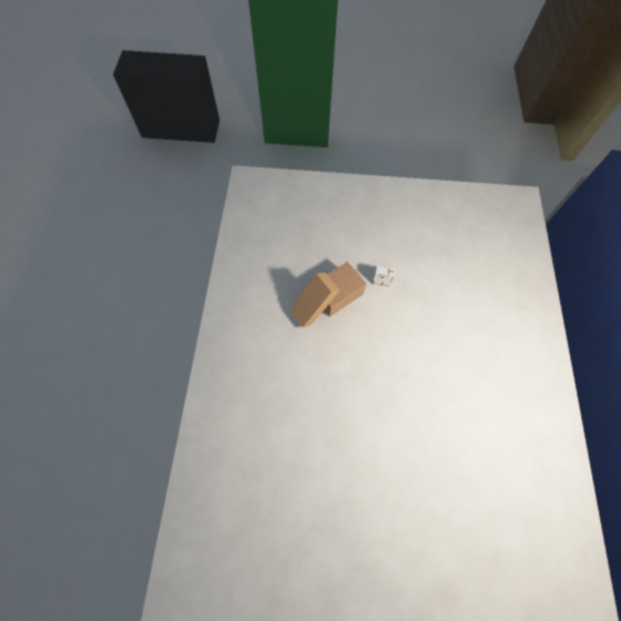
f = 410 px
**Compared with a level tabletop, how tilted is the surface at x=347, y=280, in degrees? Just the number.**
0

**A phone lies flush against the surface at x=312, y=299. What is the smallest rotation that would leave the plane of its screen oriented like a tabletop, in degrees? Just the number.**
51

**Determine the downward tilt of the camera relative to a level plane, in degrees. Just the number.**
66

